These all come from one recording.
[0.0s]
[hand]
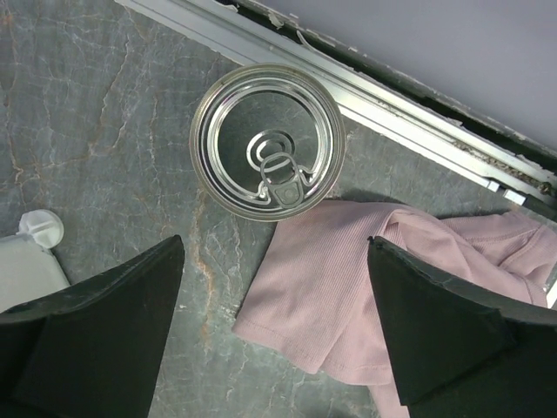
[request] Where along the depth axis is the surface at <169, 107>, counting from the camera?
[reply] 29.0 centimeters.
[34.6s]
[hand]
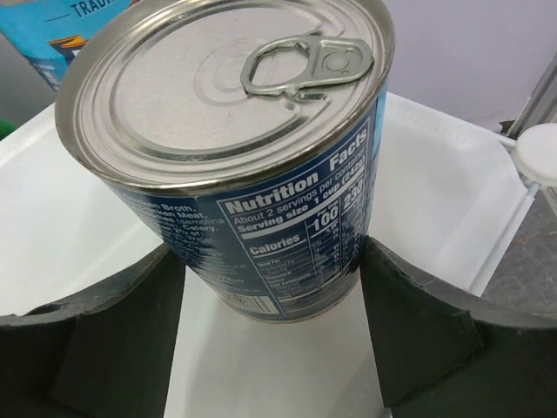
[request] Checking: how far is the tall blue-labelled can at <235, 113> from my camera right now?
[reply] 7.7 centimeters.
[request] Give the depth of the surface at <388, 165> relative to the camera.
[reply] That's 18.3 centimeters.
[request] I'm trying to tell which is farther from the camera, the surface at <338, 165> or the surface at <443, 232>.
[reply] The surface at <443, 232>, by depth.
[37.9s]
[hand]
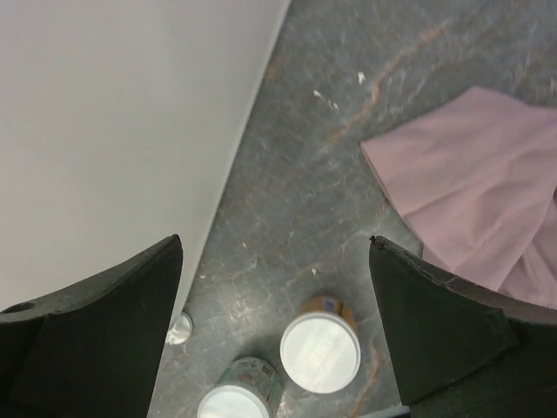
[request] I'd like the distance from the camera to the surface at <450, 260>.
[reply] Roughly 29.3 centimeters.
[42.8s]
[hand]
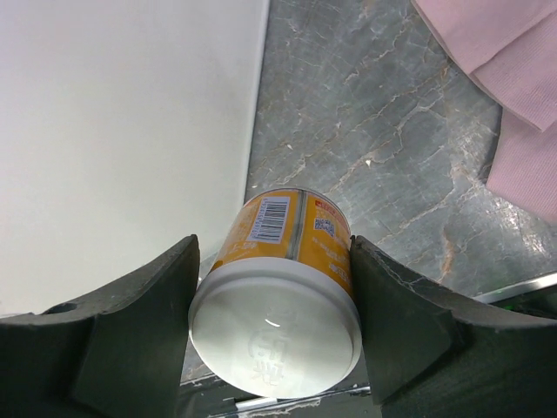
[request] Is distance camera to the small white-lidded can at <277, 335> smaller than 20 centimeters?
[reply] Yes
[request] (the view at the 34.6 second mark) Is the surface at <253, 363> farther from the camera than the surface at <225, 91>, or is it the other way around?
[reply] Farther: the surface at <253, 363>
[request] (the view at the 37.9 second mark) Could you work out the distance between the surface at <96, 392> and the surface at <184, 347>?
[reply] Roughly 32.5 centimeters in a straight line.
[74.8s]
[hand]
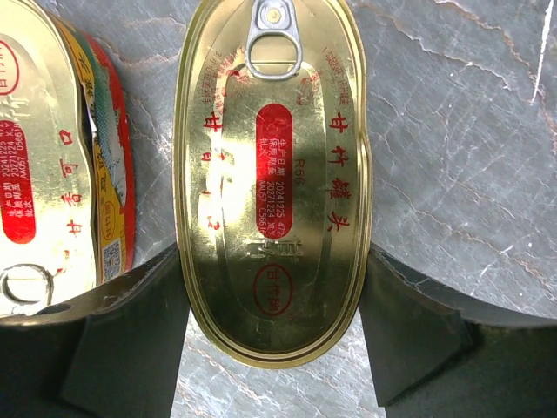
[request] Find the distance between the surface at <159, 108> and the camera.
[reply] 16.8 centimeters, roughly.
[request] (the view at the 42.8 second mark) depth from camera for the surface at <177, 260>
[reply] About 11.4 centimeters from the camera.
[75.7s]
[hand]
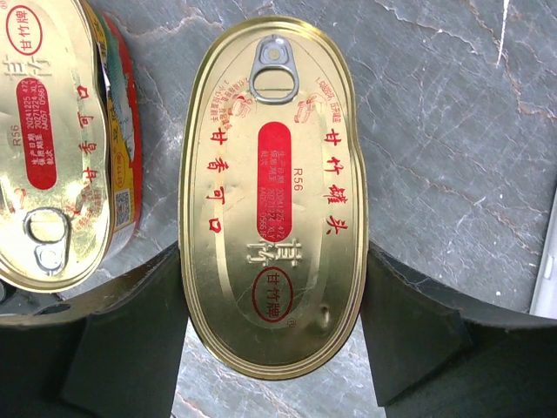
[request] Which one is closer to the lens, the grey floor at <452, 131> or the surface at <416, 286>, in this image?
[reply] Closer: the surface at <416, 286>
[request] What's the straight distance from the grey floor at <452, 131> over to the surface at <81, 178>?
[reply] Straight line: 20.0 centimeters.
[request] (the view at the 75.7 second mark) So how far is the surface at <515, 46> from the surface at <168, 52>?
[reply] roughly 19.5 centimeters
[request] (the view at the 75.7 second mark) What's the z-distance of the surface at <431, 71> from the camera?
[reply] That's 19.2 centimeters.
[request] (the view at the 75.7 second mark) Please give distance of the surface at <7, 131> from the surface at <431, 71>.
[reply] Best guess: 21.8 centimeters.
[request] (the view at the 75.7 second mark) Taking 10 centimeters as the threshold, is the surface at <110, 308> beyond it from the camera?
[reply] No
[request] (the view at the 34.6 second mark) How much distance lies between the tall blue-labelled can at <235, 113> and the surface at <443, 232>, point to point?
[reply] 12.2 centimeters or so.
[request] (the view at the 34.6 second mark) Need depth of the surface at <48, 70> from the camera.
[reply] Depth: 15.1 centimeters.
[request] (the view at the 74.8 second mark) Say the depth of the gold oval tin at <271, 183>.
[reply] Its depth is about 12.4 centimeters.
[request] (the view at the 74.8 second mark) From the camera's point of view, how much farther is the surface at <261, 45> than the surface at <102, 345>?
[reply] About 4.9 centimeters further away.
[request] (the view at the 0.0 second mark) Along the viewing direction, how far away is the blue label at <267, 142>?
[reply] 18.9 centimeters or so.
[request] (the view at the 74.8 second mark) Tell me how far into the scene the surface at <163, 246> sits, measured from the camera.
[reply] Looks like 18.1 centimeters.
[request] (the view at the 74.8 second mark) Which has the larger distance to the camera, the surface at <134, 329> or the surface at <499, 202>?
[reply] The surface at <499, 202> sits farther back.
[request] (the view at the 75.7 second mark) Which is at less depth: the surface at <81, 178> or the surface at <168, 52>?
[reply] The surface at <81, 178>, I think.
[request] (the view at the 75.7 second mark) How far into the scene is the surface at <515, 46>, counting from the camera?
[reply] Looks like 19.0 centimeters.
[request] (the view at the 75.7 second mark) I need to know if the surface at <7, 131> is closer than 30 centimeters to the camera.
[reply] Yes
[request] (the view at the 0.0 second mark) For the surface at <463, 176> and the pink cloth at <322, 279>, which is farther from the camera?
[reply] The surface at <463, 176> is farther.
